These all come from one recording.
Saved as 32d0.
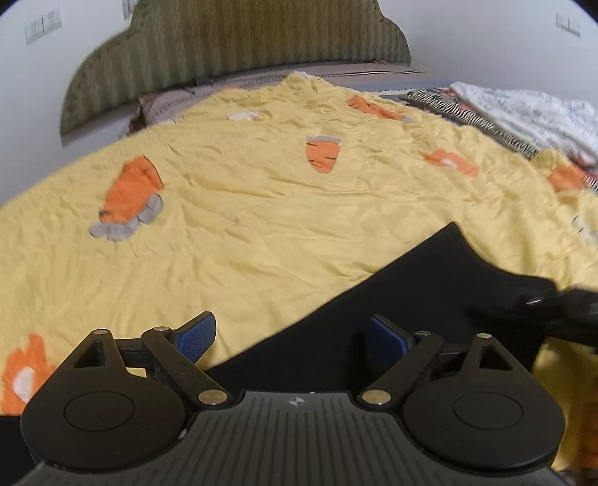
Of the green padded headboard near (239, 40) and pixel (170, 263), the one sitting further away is the green padded headboard near (239, 40).
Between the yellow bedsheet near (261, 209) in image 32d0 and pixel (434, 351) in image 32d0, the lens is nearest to pixel (434, 351) in image 32d0.
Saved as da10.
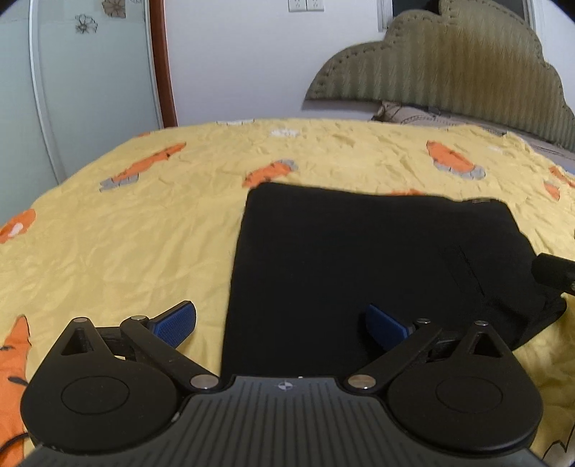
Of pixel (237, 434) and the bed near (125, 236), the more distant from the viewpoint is the bed near (125, 236).
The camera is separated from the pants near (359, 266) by 18.2 cm.
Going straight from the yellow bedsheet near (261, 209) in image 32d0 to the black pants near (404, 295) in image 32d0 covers 15.0 cm.
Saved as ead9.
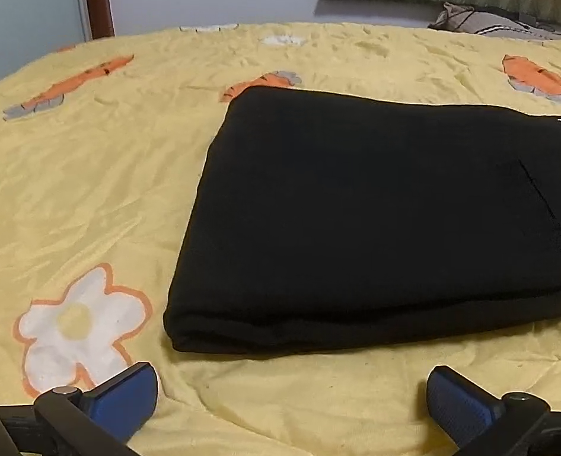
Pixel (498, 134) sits 25.1 cm from the camera.
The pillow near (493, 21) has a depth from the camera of 97.2 cm.
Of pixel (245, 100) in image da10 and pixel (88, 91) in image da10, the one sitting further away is pixel (245, 100) in image da10.
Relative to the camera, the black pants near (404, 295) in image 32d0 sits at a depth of 18.6 cm.
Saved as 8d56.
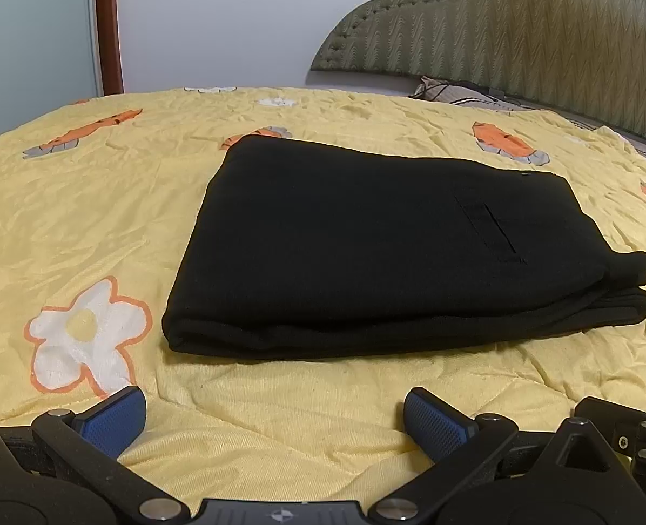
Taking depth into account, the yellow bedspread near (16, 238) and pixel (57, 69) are 99.1 cm apart.
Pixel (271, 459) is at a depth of 11.8 cm.
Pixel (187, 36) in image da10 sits 100.1 cm from the camera.
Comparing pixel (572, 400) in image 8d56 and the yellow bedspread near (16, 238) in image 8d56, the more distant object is the yellow bedspread near (16, 238) in image 8d56.
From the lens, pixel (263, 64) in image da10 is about 110.9 cm away.
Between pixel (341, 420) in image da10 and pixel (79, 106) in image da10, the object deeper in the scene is pixel (79, 106) in image da10.
